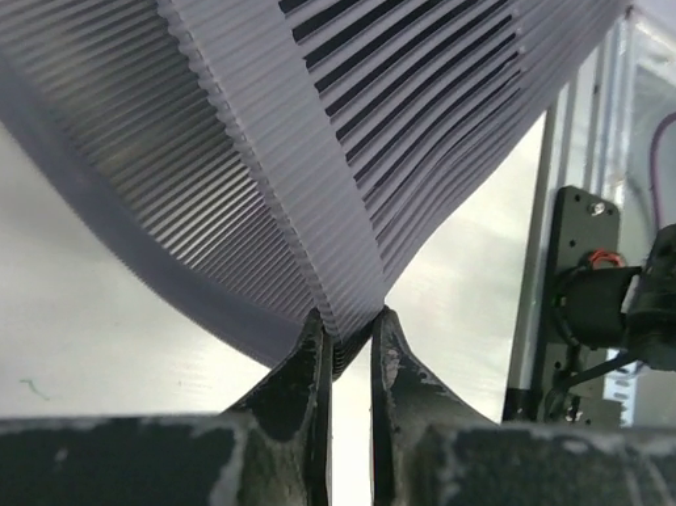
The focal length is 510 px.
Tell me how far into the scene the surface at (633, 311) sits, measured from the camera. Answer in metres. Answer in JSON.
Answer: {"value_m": 0.311}
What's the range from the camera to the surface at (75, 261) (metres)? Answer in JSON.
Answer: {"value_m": 0.281}
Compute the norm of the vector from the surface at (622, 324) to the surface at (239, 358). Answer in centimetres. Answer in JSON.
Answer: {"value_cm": 26.1}
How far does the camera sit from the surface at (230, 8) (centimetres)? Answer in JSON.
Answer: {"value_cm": 7.8}
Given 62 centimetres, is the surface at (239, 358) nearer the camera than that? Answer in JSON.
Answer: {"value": true}
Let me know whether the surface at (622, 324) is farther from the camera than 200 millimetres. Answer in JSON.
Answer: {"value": true}
